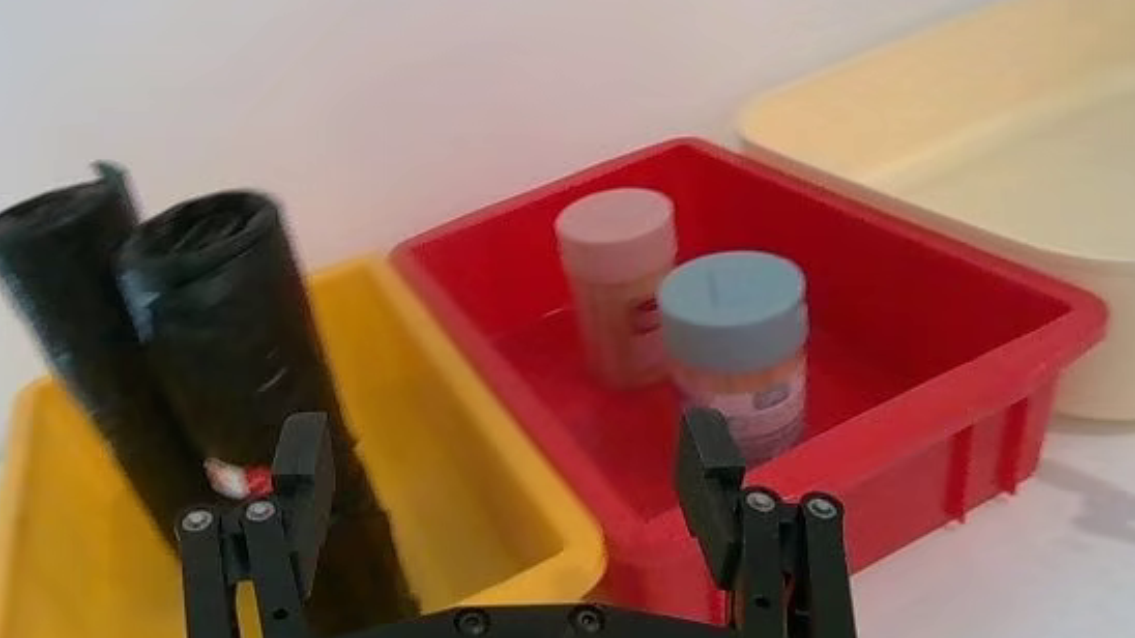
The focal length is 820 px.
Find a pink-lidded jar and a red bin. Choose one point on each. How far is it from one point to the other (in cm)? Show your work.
Pink-lidded jar: at (620, 276), depth ≈ 37.9 cm
Red bin: at (933, 305), depth ≈ 35.1 cm
Difference in the image plane ≈ 13.2 cm
Depth difference = 37.9 - 35.1 = 2.8 cm
Total distance = √(difference in the image plane² + depth difference²) = √(13.2² + 2.8²) = 13.5 cm
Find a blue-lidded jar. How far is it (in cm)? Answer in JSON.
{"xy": [736, 349], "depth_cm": 30.6}
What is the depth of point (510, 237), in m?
0.46
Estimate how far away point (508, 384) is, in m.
0.32
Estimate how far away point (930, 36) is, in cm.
54.0
